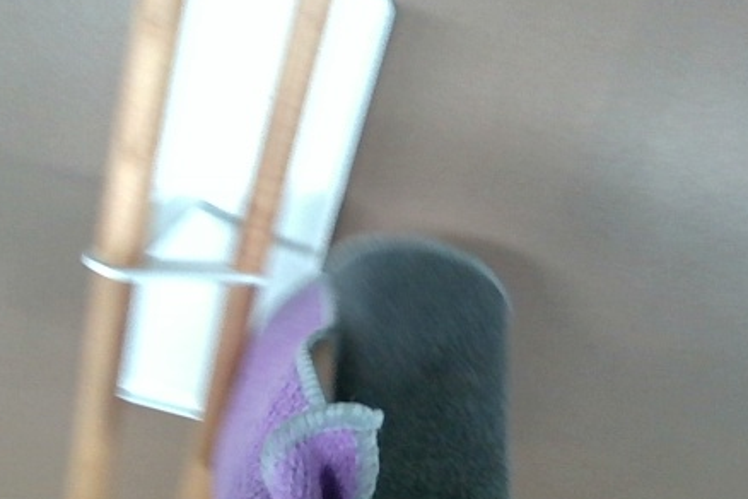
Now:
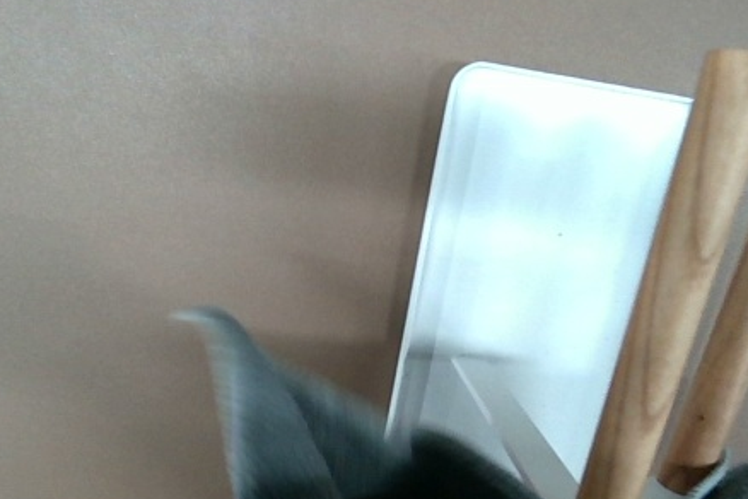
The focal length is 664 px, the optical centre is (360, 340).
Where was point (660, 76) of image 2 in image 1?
out of view
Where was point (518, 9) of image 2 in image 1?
out of view
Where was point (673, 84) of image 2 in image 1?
out of view
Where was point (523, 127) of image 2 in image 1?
out of view
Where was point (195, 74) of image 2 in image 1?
out of view
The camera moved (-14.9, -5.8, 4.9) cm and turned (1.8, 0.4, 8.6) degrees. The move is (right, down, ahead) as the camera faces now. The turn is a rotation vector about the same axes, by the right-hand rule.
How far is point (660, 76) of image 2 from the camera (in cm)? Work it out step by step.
Match in image 1: out of view, so can't triangulate
Estimated depth ≈ 25.8 cm
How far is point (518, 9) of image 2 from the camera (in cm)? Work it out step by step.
Match in image 1: out of view, so can't triangulate
Estimated depth ≈ 24.7 cm
